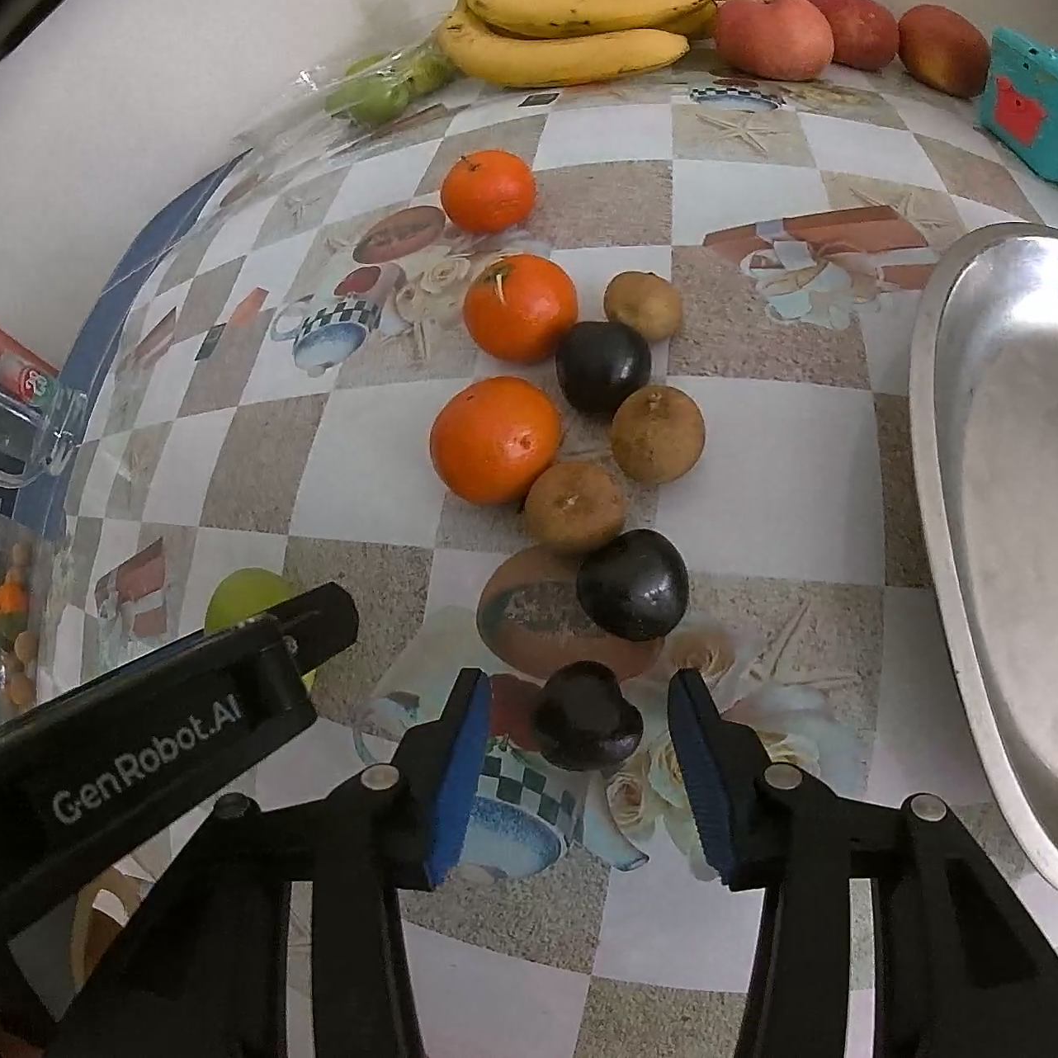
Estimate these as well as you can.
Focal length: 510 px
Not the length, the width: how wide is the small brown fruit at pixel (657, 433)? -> 2.5 centimetres wide.
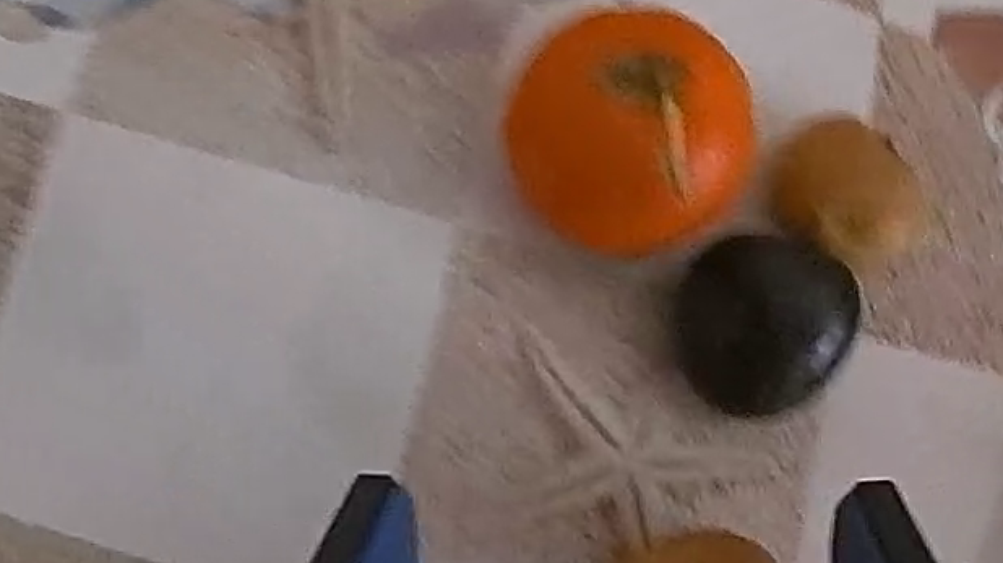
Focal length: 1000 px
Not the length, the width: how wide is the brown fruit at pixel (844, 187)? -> 2.6 centimetres wide.
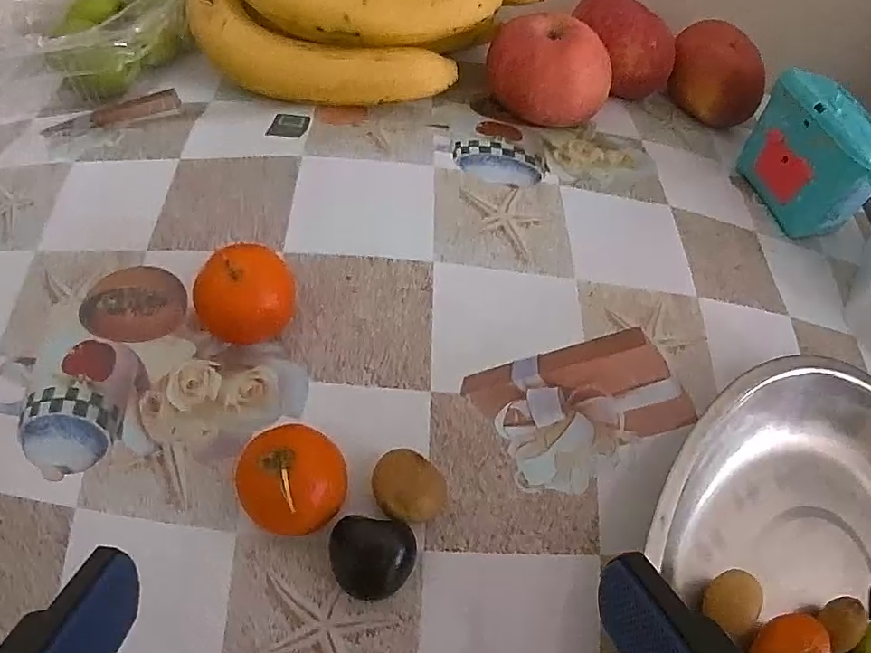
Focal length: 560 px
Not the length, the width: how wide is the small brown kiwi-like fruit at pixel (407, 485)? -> 2.6 centimetres wide.
